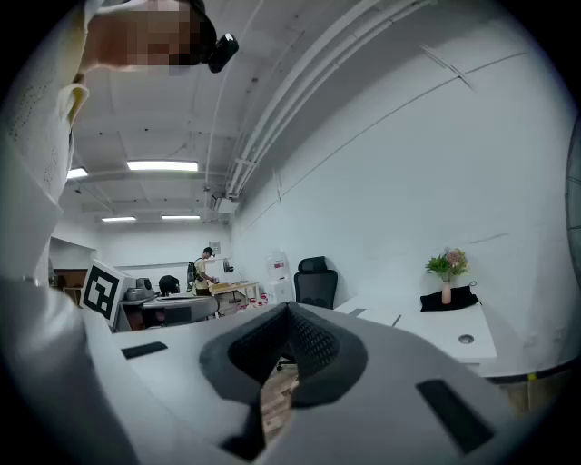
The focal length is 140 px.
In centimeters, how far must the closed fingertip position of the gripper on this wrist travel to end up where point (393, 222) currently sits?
107.3

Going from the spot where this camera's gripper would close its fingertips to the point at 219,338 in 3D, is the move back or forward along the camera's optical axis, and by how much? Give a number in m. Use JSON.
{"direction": "back", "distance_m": 0.048}

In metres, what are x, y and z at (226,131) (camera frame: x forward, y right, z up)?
(2.027, -1.152, 1.918)

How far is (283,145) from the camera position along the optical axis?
1.998 m

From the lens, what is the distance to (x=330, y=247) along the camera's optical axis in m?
1.344

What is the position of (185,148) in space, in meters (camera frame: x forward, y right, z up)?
(2.069, -2.068, 1.739)

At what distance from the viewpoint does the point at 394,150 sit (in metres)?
0.775

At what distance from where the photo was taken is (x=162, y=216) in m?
3.356

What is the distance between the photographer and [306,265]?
1.468m

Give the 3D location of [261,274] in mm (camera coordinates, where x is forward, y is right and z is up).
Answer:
(2827, -582, -840)

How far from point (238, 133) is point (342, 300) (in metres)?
3.096

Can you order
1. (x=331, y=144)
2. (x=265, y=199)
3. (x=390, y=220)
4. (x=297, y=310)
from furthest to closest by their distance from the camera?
(x=265, y=199)
(x=331, y=144)
(x=390, y=220)
(x=297, y=310)

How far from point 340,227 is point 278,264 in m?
1.066

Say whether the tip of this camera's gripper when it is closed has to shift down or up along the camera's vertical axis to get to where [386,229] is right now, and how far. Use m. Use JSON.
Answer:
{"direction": "up", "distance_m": 0.099}

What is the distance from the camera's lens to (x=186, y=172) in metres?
2.670

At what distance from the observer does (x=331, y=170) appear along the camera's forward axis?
1284 millimetres

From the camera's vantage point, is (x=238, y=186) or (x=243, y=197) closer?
(x=238, y=186)

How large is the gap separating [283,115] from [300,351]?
182.1 cm

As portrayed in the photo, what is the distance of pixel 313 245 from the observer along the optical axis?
1.546 meters

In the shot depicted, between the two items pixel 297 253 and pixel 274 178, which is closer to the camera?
pixel 297 253

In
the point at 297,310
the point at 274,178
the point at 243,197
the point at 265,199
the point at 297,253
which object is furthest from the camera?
the point at 243,197

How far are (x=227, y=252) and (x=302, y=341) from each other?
5.533 meters

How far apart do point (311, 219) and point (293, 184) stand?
1.987 feet

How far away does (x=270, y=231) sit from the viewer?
95.80 inches

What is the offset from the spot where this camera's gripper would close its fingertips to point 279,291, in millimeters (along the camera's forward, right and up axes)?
(1684, -130, -709)

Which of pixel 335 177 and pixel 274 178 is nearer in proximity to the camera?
pixel 335 177

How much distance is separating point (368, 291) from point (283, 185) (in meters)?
1.757
